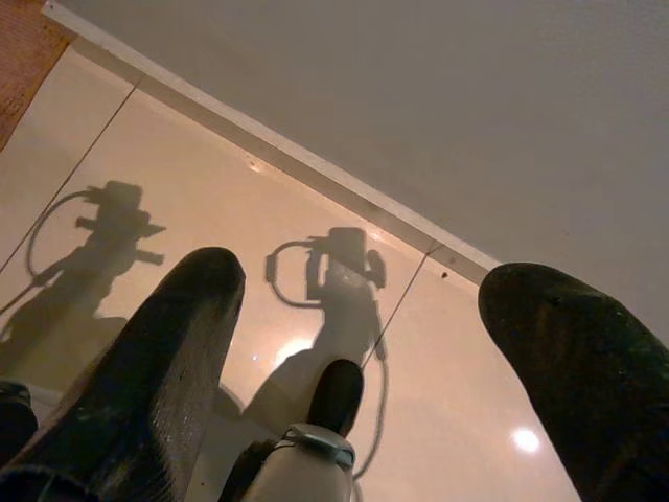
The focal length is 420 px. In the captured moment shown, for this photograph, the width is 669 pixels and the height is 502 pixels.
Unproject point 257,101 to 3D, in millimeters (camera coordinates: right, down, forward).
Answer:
(-95, -185, 543)

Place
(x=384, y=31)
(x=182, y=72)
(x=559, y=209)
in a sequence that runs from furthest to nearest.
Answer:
(x=182, y=72) → (x=559, y=209) → (x=384, y=31)

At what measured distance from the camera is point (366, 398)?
66.0 centimetres

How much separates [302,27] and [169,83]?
1.171ft

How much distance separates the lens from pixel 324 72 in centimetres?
39.3

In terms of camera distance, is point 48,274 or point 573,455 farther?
point 48,274

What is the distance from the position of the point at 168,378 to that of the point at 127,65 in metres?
0.72

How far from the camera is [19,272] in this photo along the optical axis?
67.6cm

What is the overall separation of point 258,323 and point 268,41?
0.42 m

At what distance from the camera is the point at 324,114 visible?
0.47m

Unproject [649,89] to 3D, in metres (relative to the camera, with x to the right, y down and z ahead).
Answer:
(0.178, -0.087, 0.232)

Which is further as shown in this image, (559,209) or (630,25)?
(559,209)

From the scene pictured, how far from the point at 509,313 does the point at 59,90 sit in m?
0.86

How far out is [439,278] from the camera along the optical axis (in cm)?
69.5

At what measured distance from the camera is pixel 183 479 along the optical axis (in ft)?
0.23

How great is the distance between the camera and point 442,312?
68.6 centimetres

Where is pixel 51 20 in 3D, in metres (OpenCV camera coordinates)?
(-0.429, -0.345, 0.644)

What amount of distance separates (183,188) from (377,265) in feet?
1.14

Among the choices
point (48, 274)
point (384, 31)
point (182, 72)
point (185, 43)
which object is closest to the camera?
point (384, 31)

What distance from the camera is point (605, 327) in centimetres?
6.8

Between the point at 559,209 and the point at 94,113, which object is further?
the point at 94,113

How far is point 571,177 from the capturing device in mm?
335

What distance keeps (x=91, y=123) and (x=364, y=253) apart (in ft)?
1.68
